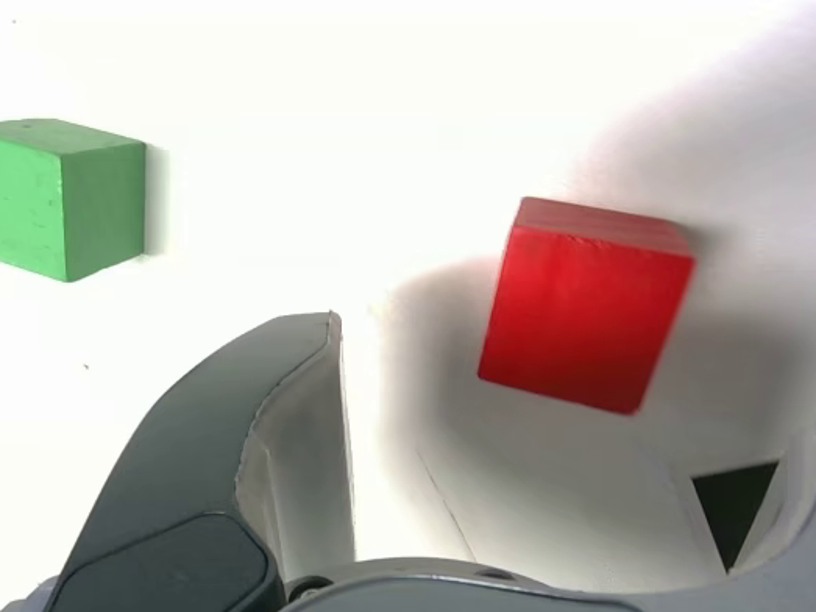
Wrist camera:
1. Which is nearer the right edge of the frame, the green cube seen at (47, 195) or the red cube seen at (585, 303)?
the red cube
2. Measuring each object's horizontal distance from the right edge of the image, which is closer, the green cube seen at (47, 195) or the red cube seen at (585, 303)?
the red cube
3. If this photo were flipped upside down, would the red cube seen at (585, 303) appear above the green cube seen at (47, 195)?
yes
